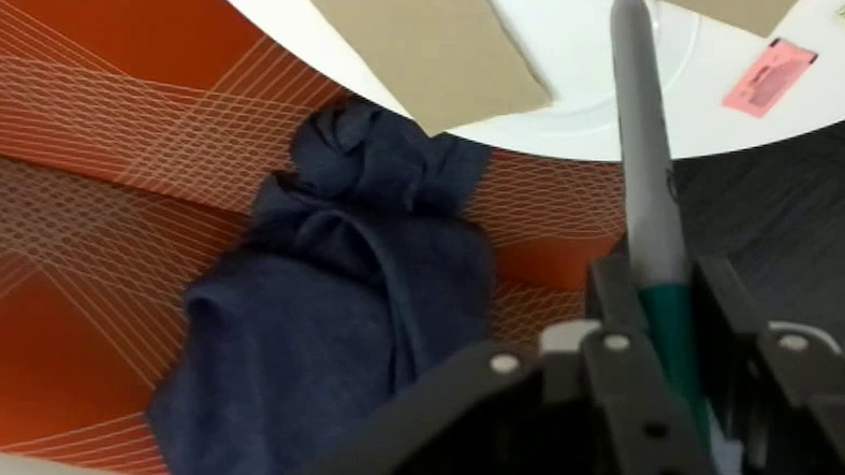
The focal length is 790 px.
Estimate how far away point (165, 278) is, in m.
1.024
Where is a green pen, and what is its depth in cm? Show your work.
Position in the image: (658, 255)
Edge pixels: (627, 224), (680, 216)
Size in pixels = sqrt((680 - 627)**2 + (224 - 216)**2) = 54 px
Actual size ~ 1.2 cm
Distance = focal length * actual size / size in pixels = 790 * 1.2 / 54 = 17.6 cm
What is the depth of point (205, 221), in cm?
106.4
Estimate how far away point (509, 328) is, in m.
1.132
